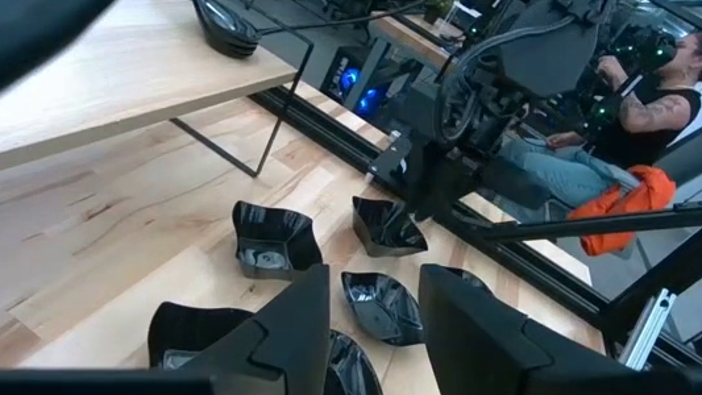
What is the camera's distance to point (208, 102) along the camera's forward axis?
0.350 metres

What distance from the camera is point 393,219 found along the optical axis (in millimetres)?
559

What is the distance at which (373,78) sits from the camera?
2236 millimetres

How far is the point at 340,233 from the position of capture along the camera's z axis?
54.2cm

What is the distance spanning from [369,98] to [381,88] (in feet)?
0.406

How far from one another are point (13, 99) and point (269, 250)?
25.4 cm

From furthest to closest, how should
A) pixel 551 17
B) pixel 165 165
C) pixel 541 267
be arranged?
1. pixel 541 267
2. pixel 165 165
3. pixel 551 17

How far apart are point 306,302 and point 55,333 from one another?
0.303 m

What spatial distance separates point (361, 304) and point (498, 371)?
37.3 cm

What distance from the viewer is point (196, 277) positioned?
39.0 centimetres

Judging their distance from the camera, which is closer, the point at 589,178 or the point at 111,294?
the point at 111,294

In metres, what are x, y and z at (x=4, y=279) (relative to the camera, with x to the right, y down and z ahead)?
(-0.259, 0.061, 0.307)

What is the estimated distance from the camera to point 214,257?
1.370 ft

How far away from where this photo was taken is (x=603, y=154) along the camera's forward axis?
7.035 ft

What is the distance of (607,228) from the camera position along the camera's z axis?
0.580 metres

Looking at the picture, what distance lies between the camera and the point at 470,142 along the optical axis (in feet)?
1.332

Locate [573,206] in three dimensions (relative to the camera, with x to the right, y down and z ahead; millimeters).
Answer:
(1080, 42, 2096)

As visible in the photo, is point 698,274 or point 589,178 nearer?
point 698,274

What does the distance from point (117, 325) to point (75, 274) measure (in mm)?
59

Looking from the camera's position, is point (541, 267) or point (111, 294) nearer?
point (111, 294)

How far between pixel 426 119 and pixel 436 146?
4.5 centimetres

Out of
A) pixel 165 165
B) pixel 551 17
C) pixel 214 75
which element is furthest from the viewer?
pixel 165 165

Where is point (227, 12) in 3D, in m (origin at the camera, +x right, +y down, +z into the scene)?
(-0.125, -0.187, 0.432)
